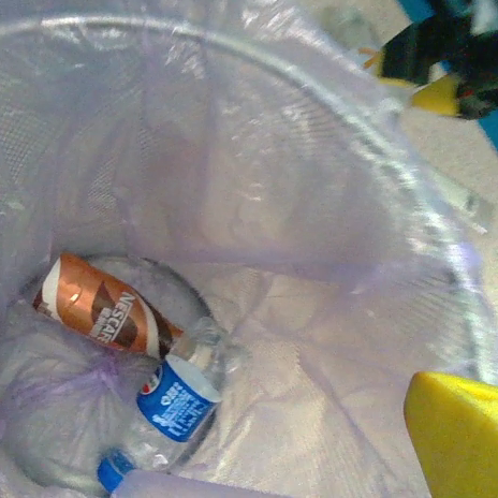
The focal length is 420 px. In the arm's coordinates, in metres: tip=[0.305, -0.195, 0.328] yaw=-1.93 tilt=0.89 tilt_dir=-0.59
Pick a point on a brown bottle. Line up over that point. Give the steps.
Brown bottle: pixel (106, 310)
Going straight down, the gripper lands at: (103, 403)
Offset right in the image ≈ -0.008 m
Offset up in the image ≈ 0.072 m
Image right, in the arm's axes = (cos(yaw), sin(yaw)) = (cos(-1.93), sin(-1.93)) = (-0.352, -0.936)
Image up, in the arm's axes = (-sin(yaw), cos(yaw)) = (0.936, -0.352)
Move = offset right · image right + offset up · image up = -0.008 · (-0.352, -0.936) + 0.072 · (0.936, -0.352) = (0.070, -0.018) m
Target = tip + move = (0.305, -0.195) + (0.070, -0.018) = (0.375, -0.213) m
Distance to move = √(0.070² + (-0.018)²) = 0.072 m
Lined up before moving (within 0.02 m)? 0.072 ≥ 0.02, so no
